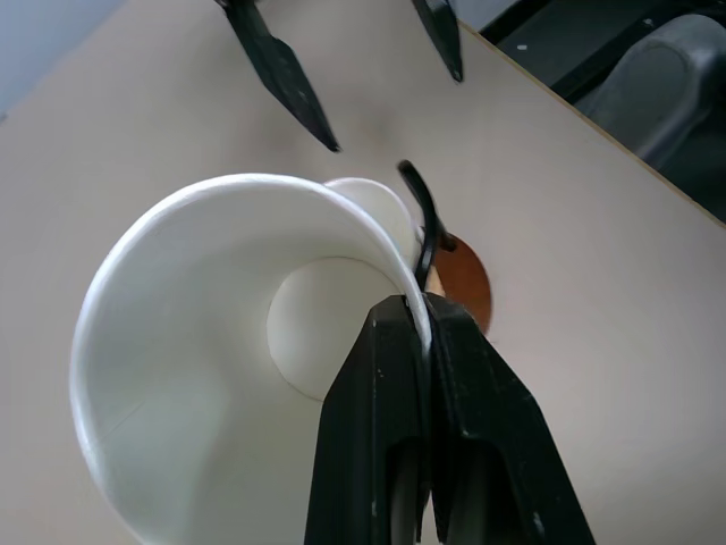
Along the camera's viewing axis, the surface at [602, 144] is 29 cm out.
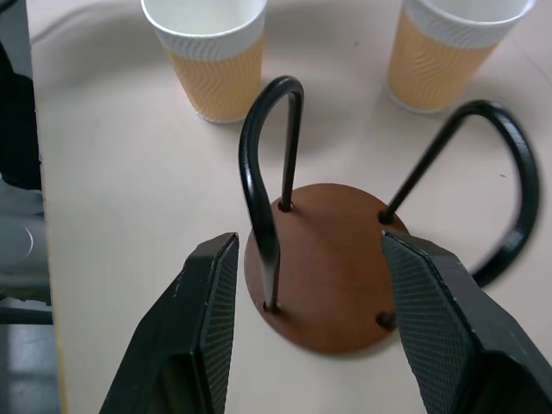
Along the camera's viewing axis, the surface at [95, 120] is 26 cm out.
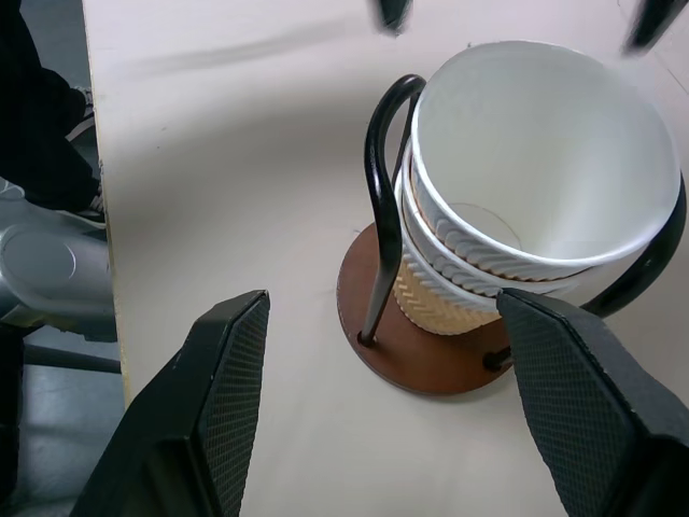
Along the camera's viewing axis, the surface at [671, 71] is 31 cm out.
